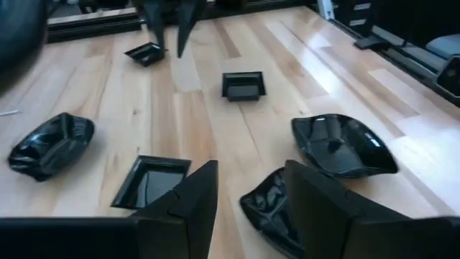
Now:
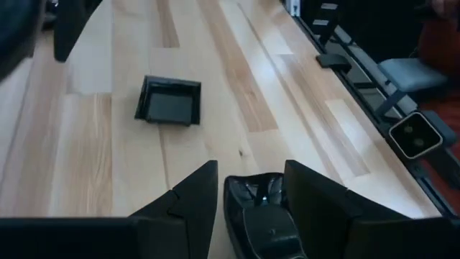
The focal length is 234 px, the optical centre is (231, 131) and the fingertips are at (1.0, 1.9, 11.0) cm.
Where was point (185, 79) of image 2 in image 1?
[250, 71]
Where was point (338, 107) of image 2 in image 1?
[381, 74]
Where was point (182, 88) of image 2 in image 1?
[249, 77]
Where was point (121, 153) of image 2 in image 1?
[216, 121]
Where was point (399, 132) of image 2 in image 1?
[443, 78]
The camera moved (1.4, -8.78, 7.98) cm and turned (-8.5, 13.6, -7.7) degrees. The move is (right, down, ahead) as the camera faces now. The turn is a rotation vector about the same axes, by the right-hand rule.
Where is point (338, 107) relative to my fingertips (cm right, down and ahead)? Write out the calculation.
Same point in image 1: (381, 74)
Lens distortion: small
Without the rotation = (381, 74) rotated by (8.5, -13.6, 7.7) degrees = (324, 61)
Parallax in y = 61 - 107 = -46 px
Pixels from centre = 61 - 131 = -70 px
Depth = (focal length * move down - pixels from centre * move ahead) / parallax = (234 * (-8.78) - (-70) * 7.98) / (-46) = (-2054.52 - (-558.6)) / (-46) = -1495.92 / (-46) = 32.5 cm
Right of the camera ≈ 15.0 cm
Down from the camera ≈ -3.4 cm
Offset = (right, down, depth) - fingertips = (15.0, -3.4, 32.5) - (1.0, 1.9, 11.0) = (14.0, -5.3, 21.5) cm
Between the fingers? no
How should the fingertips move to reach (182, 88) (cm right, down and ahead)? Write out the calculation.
Same point in image 1: (249, 77)
Lens distortion: small
Without the rotation = (249, 77) rotated by (8.5, -13.6, 7.7) degrees = (203, 38)
Parallax in y = 38 - 88 = -50 px
Pixels from centre = 38 - 131 = -93 px
Depth = (focal length * move down - pixels from centre * move ahead) / parallax = (234 * (-8.78) - (-93) * 7.98) / (-50) = (-2054.52 - (-742.14)) / (-50) = -1312.38 / (-50) = 26.2 cm
Right of the camera = (x - centre x) * depth / focal length = (182 - 231) * 26.2 / 234 = -5.5 cm
Down from the camera = (y - centre y) * depth / focal length = (88 - 131) * 26.2 / 234 = -4.8 cm
Offset = (right, down, depth) - fingertips = (-5.5, -4.8, 26.2) - (1.0, 1.9, 11.0) = (-6.5, -6.7, 15.2) cm
Between the fingers? no
